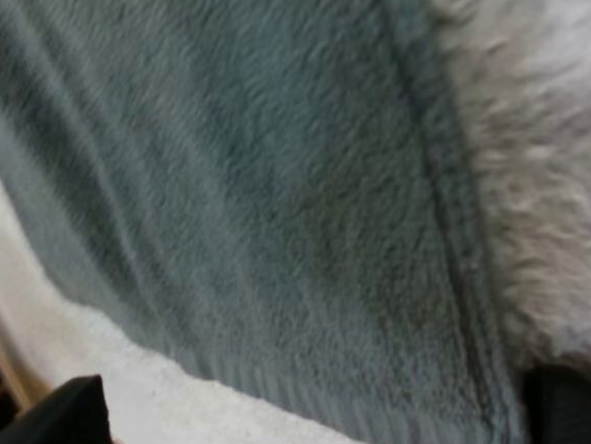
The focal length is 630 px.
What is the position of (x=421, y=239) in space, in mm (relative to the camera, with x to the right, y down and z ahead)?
(20, 3, 101)

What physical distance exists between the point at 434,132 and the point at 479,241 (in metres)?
0.018

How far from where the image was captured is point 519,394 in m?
0.142

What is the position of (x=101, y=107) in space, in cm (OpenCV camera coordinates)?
(-7.1, -4.2, 23.1)

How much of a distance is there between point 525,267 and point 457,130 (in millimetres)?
23

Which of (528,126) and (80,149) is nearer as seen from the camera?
(528,126)

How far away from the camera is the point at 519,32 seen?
7.8 cm

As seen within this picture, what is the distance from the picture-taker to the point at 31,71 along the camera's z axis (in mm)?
245

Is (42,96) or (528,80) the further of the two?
(42,96)

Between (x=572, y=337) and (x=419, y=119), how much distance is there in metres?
0.039

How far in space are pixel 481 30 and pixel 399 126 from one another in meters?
0.018

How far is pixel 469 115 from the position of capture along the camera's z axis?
0.088 meters

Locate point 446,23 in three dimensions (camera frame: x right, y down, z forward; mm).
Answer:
(20, -26, 84)

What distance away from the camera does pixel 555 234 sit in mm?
87

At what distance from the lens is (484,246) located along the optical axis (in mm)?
96

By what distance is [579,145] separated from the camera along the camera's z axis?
0.079m

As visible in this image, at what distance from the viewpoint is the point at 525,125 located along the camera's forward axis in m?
0.083

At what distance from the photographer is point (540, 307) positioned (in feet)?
0.310

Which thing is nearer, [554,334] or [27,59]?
[554,334]
